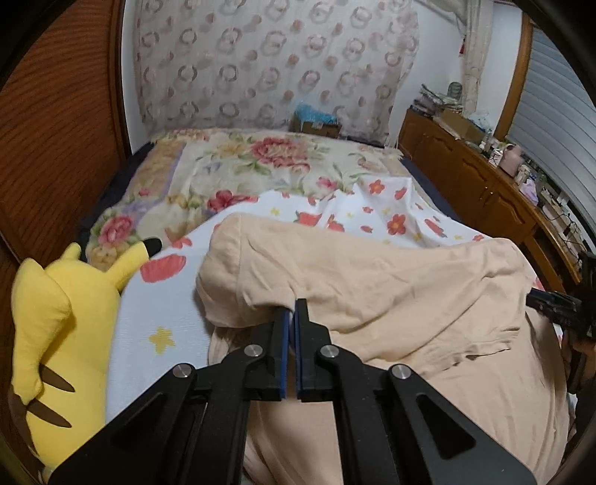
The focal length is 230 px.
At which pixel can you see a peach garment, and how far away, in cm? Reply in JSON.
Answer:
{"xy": [373, 284], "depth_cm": 17.2}

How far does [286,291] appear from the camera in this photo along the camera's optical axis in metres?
0.123

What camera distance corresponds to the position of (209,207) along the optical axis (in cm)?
61.6

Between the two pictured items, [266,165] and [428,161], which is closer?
[266,165]

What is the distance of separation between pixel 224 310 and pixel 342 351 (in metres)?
0.085

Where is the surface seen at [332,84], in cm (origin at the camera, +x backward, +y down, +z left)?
(-142.0, -128.2, -31.3)

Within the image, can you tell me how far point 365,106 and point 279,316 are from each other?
6.506 feet

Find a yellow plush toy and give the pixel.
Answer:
(63,317)

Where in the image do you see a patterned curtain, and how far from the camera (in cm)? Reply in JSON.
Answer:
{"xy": [276, 63], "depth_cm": 125.9}

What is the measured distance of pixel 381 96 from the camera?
147.4cm

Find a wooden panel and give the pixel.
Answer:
(56, 149)

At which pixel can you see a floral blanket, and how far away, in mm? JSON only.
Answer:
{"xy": [261, 160], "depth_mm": 860}

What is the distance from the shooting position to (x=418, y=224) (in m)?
0.511

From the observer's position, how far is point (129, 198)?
540 millimetres

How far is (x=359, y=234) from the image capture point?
556mm

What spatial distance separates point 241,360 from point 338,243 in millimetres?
146

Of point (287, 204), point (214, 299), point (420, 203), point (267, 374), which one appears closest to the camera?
point (267, 374)

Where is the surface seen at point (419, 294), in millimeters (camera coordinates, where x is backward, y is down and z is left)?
(-184, 40, -116)

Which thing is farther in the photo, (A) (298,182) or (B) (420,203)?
(A) (298,182)

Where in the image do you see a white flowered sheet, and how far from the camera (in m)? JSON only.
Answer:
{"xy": [168, 321], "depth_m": 0.147}

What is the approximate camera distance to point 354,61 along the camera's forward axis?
4.166ft

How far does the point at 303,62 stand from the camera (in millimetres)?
1272

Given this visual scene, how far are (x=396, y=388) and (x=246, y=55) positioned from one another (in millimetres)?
1844
